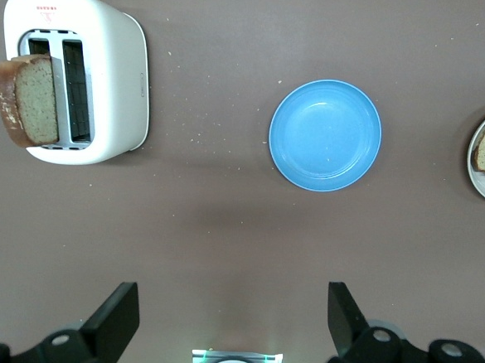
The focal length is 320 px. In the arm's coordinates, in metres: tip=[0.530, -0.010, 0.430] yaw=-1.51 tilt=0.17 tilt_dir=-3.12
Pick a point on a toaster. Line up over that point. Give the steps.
Toaster: pixel (94, 43)
Spot straight below the gripper: (250, 140)
Gap right in the image: about -0.188 m
Gap up in the image: about 0.154 m
Image right, in the arm's axes = (cos(yaw), sin(yaw)) = (cos(-1.51), sin(-1.51)) = (0.061, -0.998)
Image up, in the arm's axes = (-sin(yaw), cos(yaw)) = (0.998, 0.061)
Move = gap right * image right + gap up * image up = -0.188 * (0.061, -0.998) + 0.154 * (0.998, 0.061) = (0.142, 0.197) m
New position = tip + move = (0.530, -0.010) + (0.142, 0.197) = (0.672, 0.187) m
Length of the move = sqrt(0.142^2 + 0.197^2) = 0.243 m
Lined up before the move (within 0.02 m)? 0.243 >= 0.02, so no
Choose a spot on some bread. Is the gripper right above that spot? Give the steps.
Bread: pixel (24, 77)
Spot straight below the gripper: (250, 140)
Gap right in the image: about -0.246 m
Gap up in the image: about 0.113 m
Image right, in the arm's axes = (cos(yaw), sin(yaw)) = (cos(-1.51), sin(-1.51)) = (0.061, -0.998)
Image up, in the arm's axes = (-sin(yaw), cos(yaw)) = (0.998, 0.061)
Move = gap right * image right + gap up * image up = -0.246 * (0.061, -0.998) + 0.113 * (0.998, 0.061) = (0.098, 0.252) m
New position = tip + move = (0.530, -0.010) + (0.098, 0.252) = (0.628, 0.242) m
Length of the move = sqrt(0.098^2 + 0.252^2) = 0.270 m
Lined up (within 0.02 m)? 0.270 >= 0.02, so no
